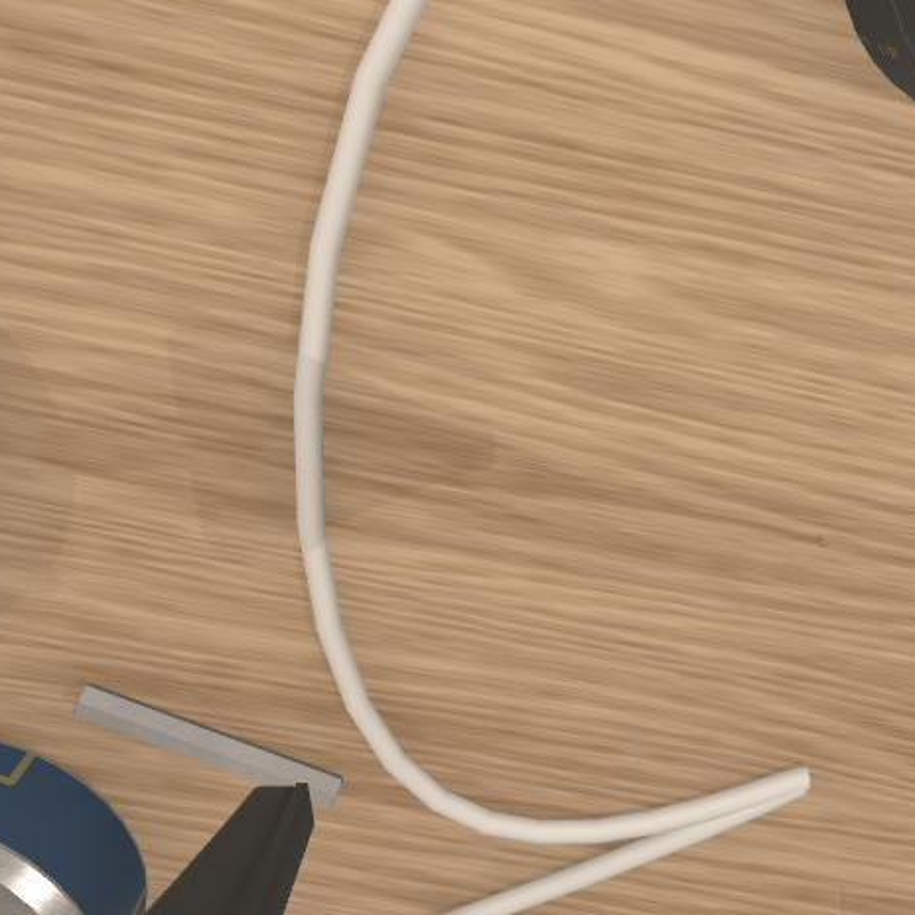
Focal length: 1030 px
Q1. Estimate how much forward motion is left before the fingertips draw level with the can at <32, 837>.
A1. Around 3.1 inches

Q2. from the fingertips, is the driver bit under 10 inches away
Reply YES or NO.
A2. YES

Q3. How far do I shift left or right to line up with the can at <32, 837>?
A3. Left by 5.0 inches

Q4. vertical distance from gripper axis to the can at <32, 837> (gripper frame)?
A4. Down by 3.2 inches

